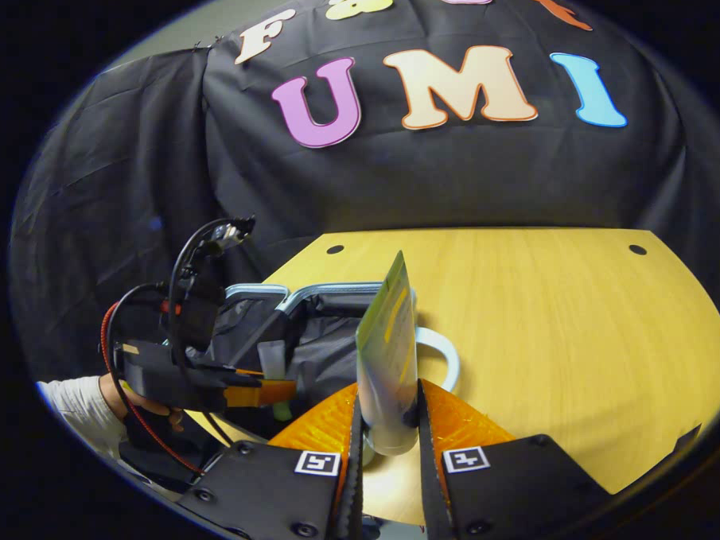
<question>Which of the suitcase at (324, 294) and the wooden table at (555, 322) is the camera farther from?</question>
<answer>Looks like the suitcase.</answer>
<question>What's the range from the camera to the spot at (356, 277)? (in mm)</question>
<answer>It's 622 mm away.</answer>
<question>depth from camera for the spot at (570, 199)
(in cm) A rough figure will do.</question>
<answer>Close to 50 cm.</answer>
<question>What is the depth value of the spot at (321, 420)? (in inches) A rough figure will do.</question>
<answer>I'd say 4 in.</answer>
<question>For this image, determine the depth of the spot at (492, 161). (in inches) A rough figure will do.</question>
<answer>Somewhere near 21 in.</answer>
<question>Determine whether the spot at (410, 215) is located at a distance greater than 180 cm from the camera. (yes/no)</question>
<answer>no</answer>
